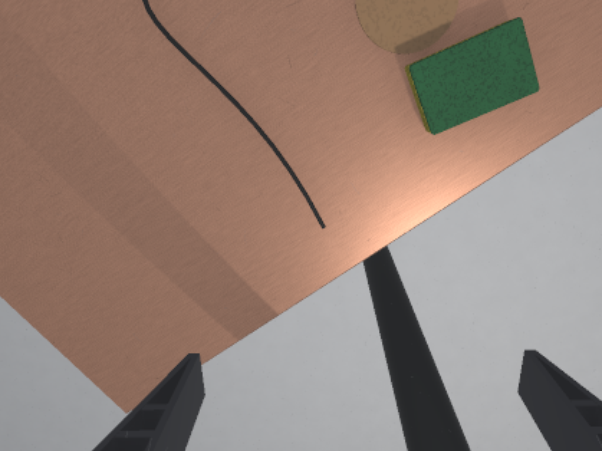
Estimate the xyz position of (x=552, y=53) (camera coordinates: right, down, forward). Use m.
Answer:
(0.243, -0.166, 0.393)

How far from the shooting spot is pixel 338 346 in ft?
4.94

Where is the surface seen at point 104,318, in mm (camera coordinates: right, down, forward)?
(-230, 109, 510)

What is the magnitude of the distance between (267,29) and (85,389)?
5.355 feet

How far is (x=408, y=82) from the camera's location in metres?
0.41

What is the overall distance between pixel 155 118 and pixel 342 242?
9.13 inches

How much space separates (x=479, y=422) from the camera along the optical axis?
1.59 meters

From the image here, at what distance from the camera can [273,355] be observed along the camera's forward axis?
1528mm

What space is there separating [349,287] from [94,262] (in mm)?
1036

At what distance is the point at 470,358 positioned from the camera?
1499mm

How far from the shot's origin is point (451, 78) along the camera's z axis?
38.0 cm

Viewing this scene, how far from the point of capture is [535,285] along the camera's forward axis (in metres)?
1.40

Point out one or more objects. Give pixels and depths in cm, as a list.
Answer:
- sponge (473, 76): 37.9 cm

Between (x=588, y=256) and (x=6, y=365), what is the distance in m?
2.06

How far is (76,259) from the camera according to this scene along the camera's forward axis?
48.6cm
